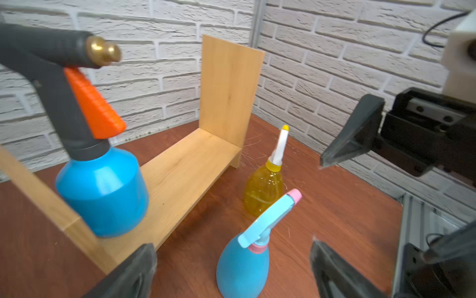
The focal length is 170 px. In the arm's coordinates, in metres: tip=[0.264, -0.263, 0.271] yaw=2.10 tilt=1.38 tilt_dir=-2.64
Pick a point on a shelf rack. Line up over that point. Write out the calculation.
Shelf rack: at (180, 170)
Where the gripper would land: below the picture
Error right in the picture ≈ -0.097 m
Error up in the picture ≈ 0.226 m
Picture right, in the arm's axes = (cos(yaw), sin(yaw)) = (cos(2.10), sin(2.10)) = (-0.505, 0.863)
Picture up, in the arm's axes = (-sin(yaw), cos(yaw)) = (-0.863, -0.505)
Move = error right × picture right + error up × picture up = -0.097 × (-0.505, 0.863) + 0.226 × (-0.863, -0.505) = (-0.146, -0.198) m
New position = tip + move = (0.264, -0.263) + (-0.146, -0.198) = (0.118, -0.461) m
Length of the move = √((-0.146)² + (-0.198)²) = 0.246 m
Lined up to begin with (within 0.02 m)? 0.246 ≥ 0.02, so no
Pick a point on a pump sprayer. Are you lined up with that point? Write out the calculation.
Pump sprayer: at (102, 190)
Where the gripper would land: below the picture
Error right in the picture ≈ -0.148 m
Error up in the picture ≈ 0.088 m
Picture right, in the arm's axes = (cos(yaw), sin(yaw)) = (cos(2.10), sin(2.10)) = (-0.505, 0.863)
Picture up, in the arm's axes = (-sin(yaw), cos(yaw)) = (-0.863, -0.505)
Move = error right × picture right + error up × picture up = -0.148 × (-0.505, 0.863) + 0.088 × (-0.863, -0.505) = (-0.001, -0.172) m
New position = tip + move = (0.264, -0.263) + (-0.001, -0.172) = (0.263, -0.435) m
Length of the move = √((-0.001)² + (-0.172)²) = 0.172 m
Lined up (within 0.02 m)? 0.172 ≥ 0.02, so no
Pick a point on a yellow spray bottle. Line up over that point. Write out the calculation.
Yellow spray bottle: at (263, 190)
Where the gripper would land: below the picture
Error right in the picture ≈ 0.089 m
Error up in the picture ≈ 0.202 m
Picture right, in the arm's axes = (cos(yaw), sin(yaw)) = (cos(2.10), sin(2.10)) = (-0.505, 0.863)
Picture up, in the arm's axes = (-sin(yaw), cos(yaw)) = (-0.863, -0.505)
Move = error right × picture right + error up × picture up = 0.089 × (-0.505, 0.863) + 0.202 × (-0.863, -0.505) = (-0.219, -0.025) m
New position = tip + move = (0.264, -0.263) + (-0.219, -0.025) = (0.045, -0.288) m
Length of the move = √((-0.219)² + (-0.025)²) = 0.220 m
Lined up to begin with (within 0.02 m)? 0.220 ≥ 0.02, so no
